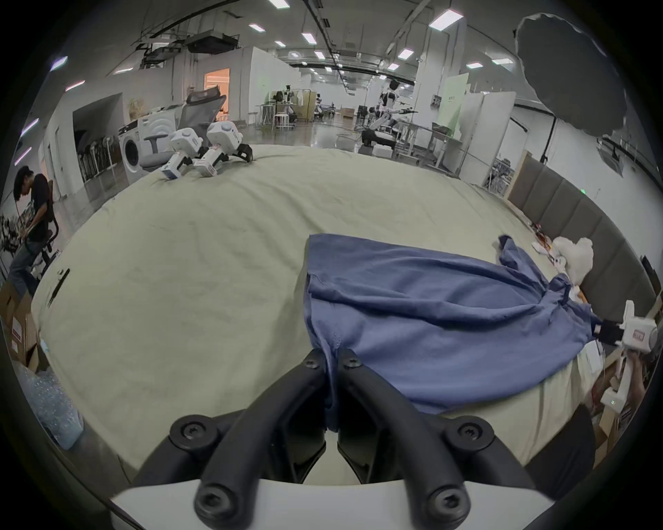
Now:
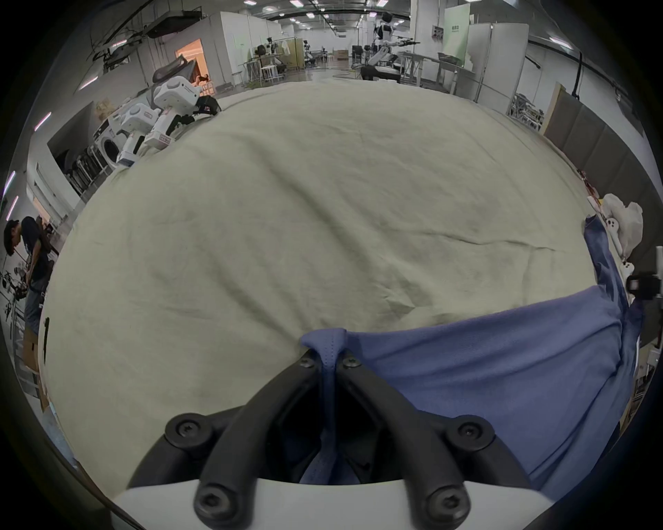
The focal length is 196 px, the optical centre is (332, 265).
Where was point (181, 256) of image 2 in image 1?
[258, 251]
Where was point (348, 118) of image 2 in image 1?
[348, 193]
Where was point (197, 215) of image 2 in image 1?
[264, 233]
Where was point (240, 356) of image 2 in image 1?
[298, 292]
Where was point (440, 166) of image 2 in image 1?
[395, 228]
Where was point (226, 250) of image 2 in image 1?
[288, 252]
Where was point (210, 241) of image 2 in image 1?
[277, 247]
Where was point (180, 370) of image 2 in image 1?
[261, 298]
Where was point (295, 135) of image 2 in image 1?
[317, 201]
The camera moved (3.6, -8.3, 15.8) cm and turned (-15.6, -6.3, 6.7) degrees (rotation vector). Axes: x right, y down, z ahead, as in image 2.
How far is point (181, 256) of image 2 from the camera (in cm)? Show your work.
Same point in image 1: (258, 251)
Lens distortion: too large to triangulate
Depth ≈ 13.3 cm
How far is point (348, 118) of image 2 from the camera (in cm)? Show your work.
Same point in image 1: (348, 193)
Lens distortion: too large to triangulate
Depth ≈ 25.5 cm
